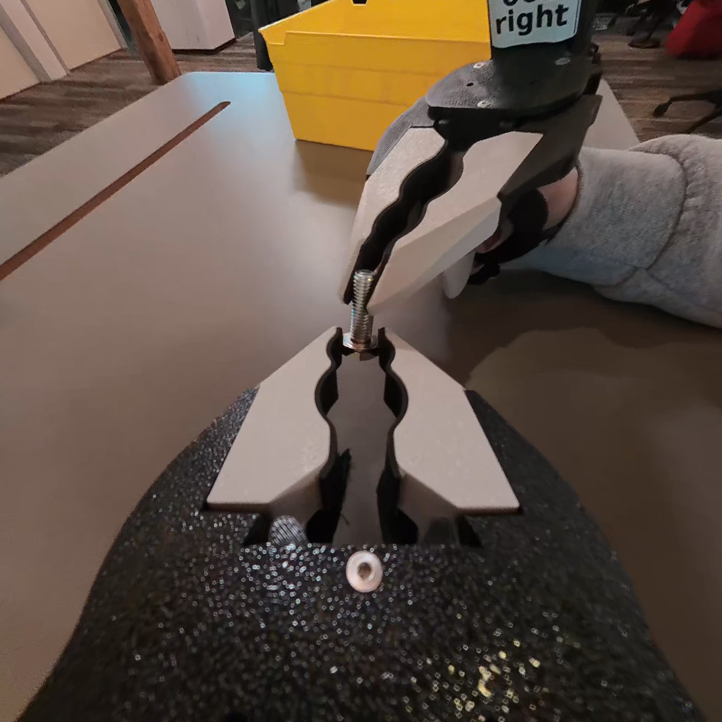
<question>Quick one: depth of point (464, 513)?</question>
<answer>63 millimeters</answer>
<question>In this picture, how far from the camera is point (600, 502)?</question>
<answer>154 millimeters</answer>
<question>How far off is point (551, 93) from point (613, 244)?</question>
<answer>110 millimeters</answer>
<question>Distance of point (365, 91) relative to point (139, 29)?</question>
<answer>3631 millimeters</answer>
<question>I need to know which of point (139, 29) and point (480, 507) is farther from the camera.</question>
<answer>point (139, 29)</answer>
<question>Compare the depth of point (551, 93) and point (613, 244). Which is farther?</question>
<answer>point (613, 244)</answer>
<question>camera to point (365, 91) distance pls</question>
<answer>326 millimeters</answer>
